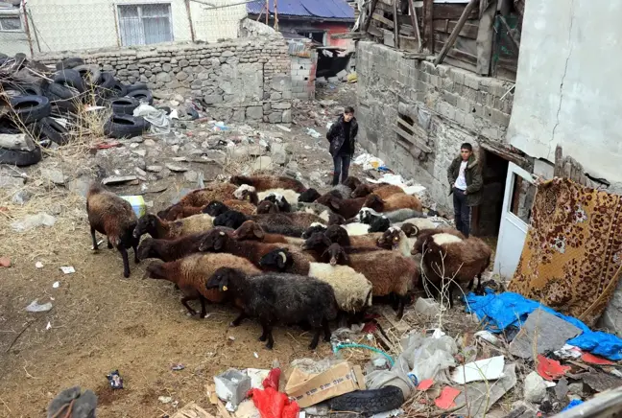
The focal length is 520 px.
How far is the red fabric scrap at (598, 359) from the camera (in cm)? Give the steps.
Endpoints: (581, 353), (613, 364)
Real size ≈ 36.5 cm
Size in pixels = √((613 - 581)² + (364 - 353)²) = 34 px
Depth = focal length × real size / size in pixels = 520 × 36.5 / 34 = 558.2 cm
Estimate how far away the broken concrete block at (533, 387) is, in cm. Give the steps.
Endpoints: (534, 371), (534, 402)
Real size ≈ 31.2 cm
Size in pixels = 402 - 371 = 31 px
Depth = focal length × real size / size in pixels = 520 × 31.2 / 31 = 523.4 cm
